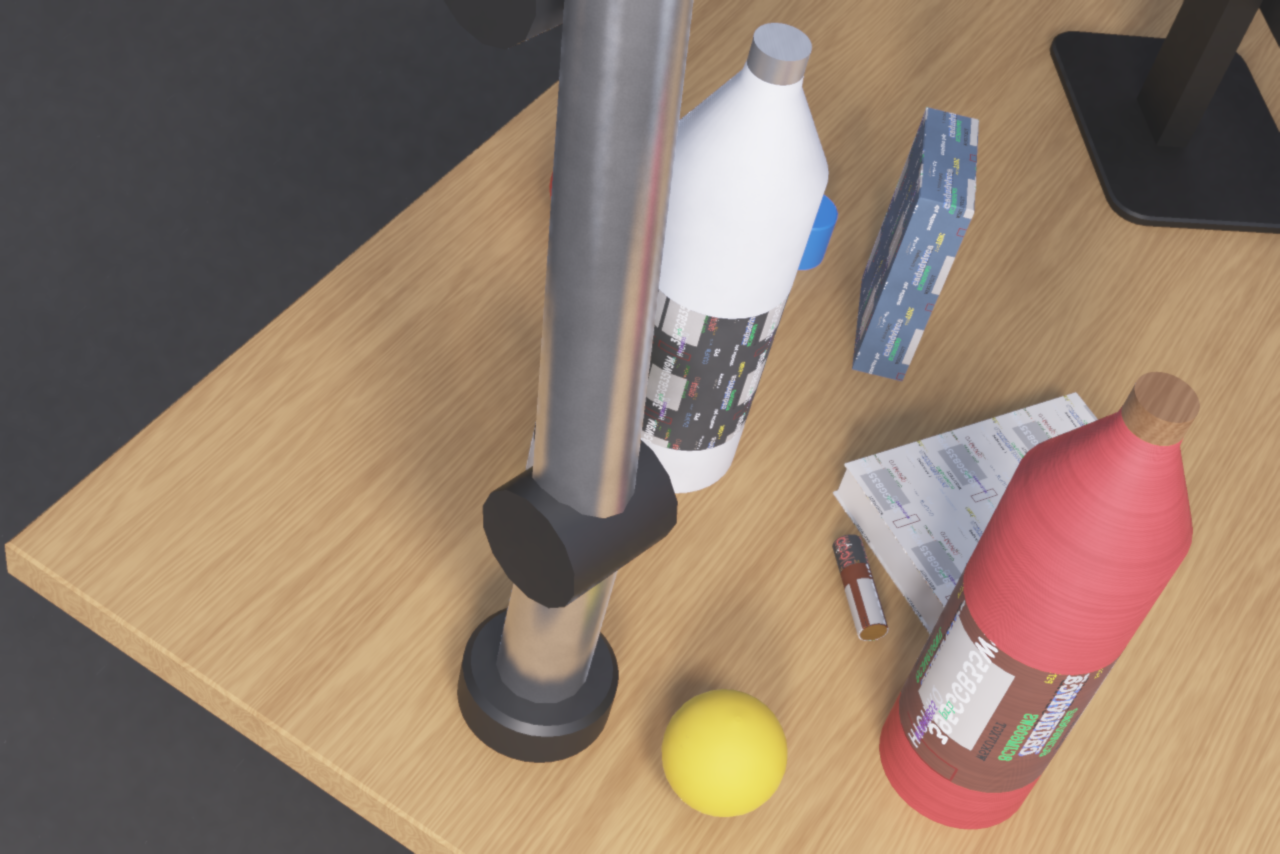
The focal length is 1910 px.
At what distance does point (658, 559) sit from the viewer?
1.128 meters

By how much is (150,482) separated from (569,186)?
1.426 ft

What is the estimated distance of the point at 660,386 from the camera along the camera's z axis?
3.601 feet

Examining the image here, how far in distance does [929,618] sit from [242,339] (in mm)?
1054

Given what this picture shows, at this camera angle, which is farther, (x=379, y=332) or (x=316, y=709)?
(x=379, y=332)

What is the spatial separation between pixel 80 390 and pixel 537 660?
1.061 metres

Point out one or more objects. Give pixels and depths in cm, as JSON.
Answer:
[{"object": "bottle", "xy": [730, 254], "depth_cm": 101.2}, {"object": "battery", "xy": [860, 588], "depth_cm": 111.9}]

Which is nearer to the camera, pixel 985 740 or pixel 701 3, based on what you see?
pixel 985 740

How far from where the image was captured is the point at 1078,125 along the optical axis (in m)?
1.472

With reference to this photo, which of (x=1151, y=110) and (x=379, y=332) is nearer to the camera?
(x=379, y=332)

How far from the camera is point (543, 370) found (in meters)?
0.849

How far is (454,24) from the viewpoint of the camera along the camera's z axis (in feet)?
7.813

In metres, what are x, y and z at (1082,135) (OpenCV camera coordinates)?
(0.340, -0.224, 1.464)

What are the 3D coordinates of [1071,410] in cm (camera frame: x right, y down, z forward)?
(27.8, -1.1, 123.1)

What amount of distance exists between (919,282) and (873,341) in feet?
0.199

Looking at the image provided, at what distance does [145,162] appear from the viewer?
2124 millimetres

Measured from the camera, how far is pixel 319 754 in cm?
100.4

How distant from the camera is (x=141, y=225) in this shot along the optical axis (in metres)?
2.061
